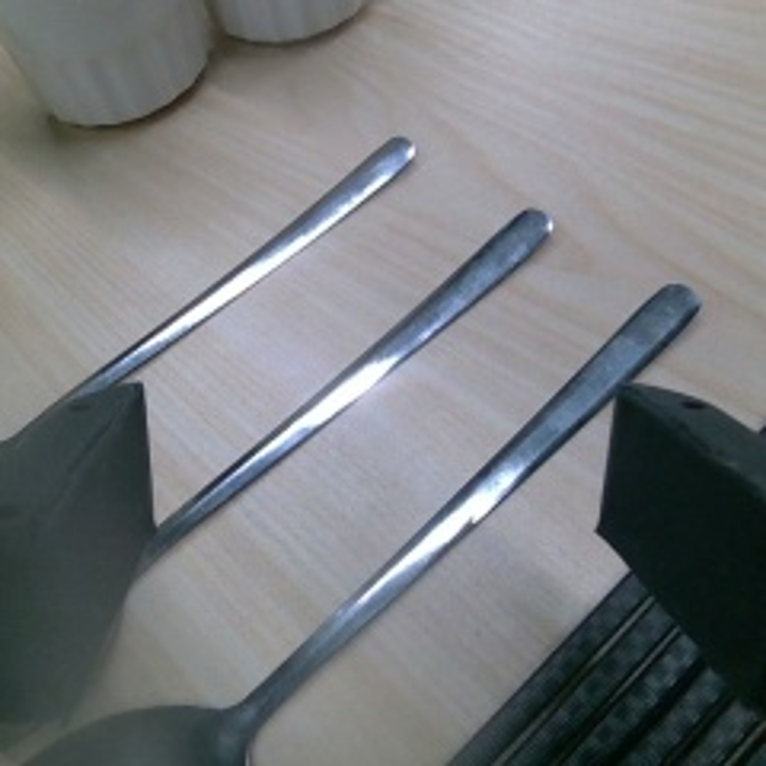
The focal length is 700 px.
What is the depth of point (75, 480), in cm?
7.7
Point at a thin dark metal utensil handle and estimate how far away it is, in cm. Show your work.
Pixel: (659, 320)
Edges: (249, 725), (690, 291)
Size in pixels = √((690 − 249)² + (725 − 291)²) = 619 px
Real size ≈ 13.4 cm
Distance = focal length × real size ÷ size in pixels = 700 × 13.4 ÷ 619 = 15.2 cm
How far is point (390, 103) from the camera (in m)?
0.210
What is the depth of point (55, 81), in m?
0.206
